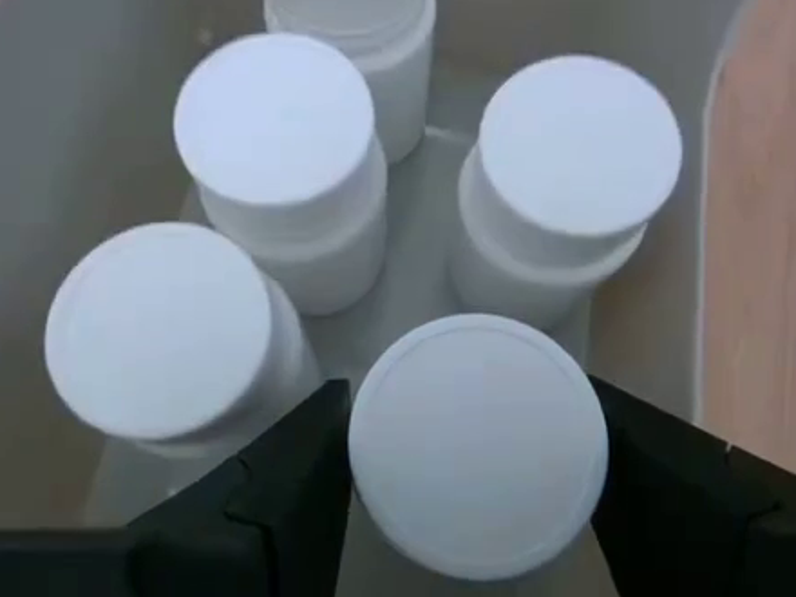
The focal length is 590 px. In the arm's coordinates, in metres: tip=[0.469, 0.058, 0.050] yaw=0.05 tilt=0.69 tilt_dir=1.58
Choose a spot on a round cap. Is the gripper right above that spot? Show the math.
Round cap: pixel (380, 451)
Where the gripper would land: (455, 395)
Gap right in the picture: about -0.014 m
Gap up in the picture: about -0.012 m
Picture right, in the arm's axes = (cos(yaw), sin(yaw)) = (cos(0.05), sin(0.05)) = (0.999, 0.050)
Picture up, in the arm's axes = (-sin(yaw), cos(yaw)) = (-0.050, 0.999)
Move = gap right * picture right + gap up * picture up = -0.014 * (0.999, 0.050) + (-0.012) * (-0.050, 0.999) = (-0.013, -0.013) m
Goal = tip + move = (0.469, 0.058) + (-0.013, -0.013) = (0.456, 0.045) m
Distance to move = sqrt((-0.013)^2 + (-0.013)^2) = 0.018 m
Lined up (within 0.02 m)? 0.018 < 0.02, so yes
